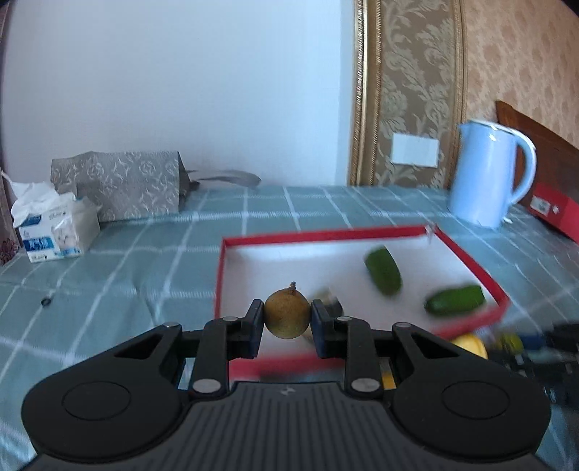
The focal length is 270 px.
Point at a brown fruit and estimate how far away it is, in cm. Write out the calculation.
Position in the image: (286, 309)
Edge pixels: (274, 293), (300, 335)
Size in the image = sqrt((300 - 274)^2 + (335 - 293)^2) = 49 px
Actual size: about 2.5 cm
Distance = focal length * actual size / size in the image = 270 * 2.5 / 49 = 13.8 cm
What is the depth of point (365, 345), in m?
0.081
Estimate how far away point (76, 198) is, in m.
0.344
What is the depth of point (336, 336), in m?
0.098
